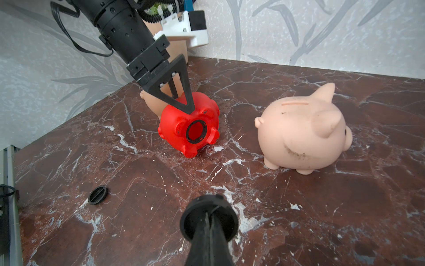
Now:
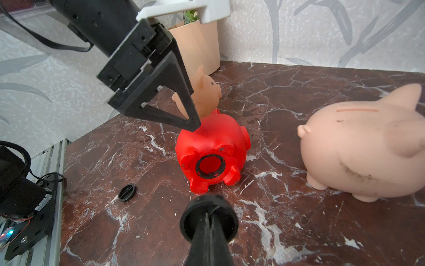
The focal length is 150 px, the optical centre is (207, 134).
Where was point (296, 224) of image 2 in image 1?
[256, 199]
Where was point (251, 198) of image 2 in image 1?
[220, 183]
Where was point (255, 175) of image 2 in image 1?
[224, 163]
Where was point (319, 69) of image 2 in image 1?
[274, 66]
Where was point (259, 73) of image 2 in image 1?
[225, 69]
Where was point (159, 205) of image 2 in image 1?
[134, 202]
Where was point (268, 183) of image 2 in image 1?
[234, 169]
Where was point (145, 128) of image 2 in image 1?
[112, 127]
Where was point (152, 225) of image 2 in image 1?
[129, 222]
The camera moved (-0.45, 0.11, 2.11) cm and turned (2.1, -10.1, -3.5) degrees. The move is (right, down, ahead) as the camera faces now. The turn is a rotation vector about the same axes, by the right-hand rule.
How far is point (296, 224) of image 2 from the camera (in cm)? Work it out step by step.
Match in image 1: (256, 199)
Lens distortion: small, but non-square pixels can throw off triangulation
Depth ≈ 19.0 cm
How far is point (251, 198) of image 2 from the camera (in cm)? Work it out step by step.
Match in image 1: (220, 183)
Lens distortion: small, but non-square pixels can throw off triangulation
Depth ≈ 22.8 cm
